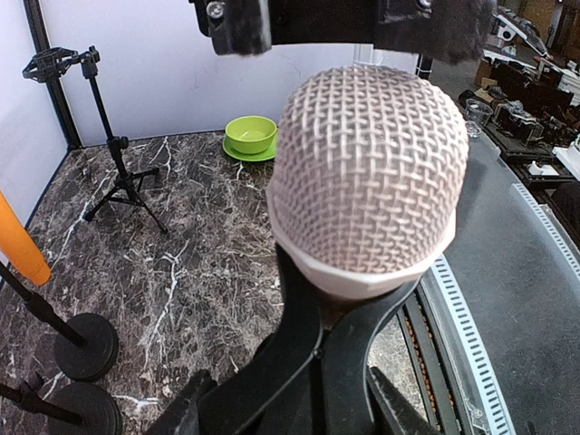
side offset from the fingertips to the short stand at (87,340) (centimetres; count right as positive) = -28.2
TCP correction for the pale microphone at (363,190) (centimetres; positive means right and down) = (1.5, -6.6)
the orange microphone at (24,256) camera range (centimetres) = 21.7
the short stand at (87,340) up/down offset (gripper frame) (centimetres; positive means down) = 21.7
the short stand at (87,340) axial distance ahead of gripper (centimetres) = 19.5
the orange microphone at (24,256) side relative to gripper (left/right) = left
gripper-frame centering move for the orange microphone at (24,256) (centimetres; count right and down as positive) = (-24.0, 3.2)
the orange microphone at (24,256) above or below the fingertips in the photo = above
